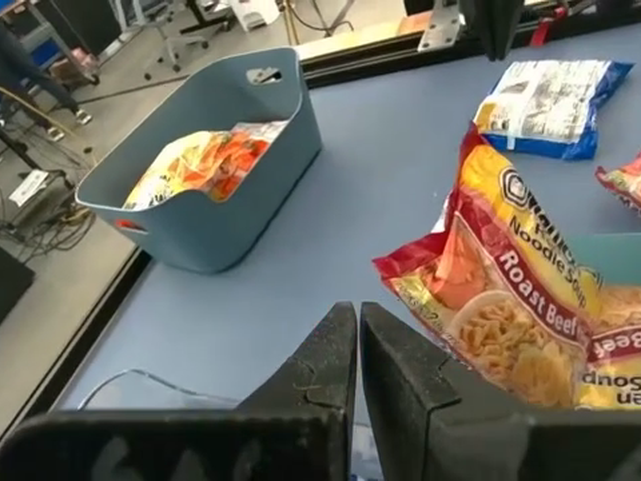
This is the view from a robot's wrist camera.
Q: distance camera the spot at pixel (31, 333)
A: around 2.06 m
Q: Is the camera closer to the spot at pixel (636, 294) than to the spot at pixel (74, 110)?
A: yes
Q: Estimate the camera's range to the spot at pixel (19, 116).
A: around 3.47 m
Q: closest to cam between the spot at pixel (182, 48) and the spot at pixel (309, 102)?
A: the spot at pixel (309, 102)
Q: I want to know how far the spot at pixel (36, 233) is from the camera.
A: around 2.78 m
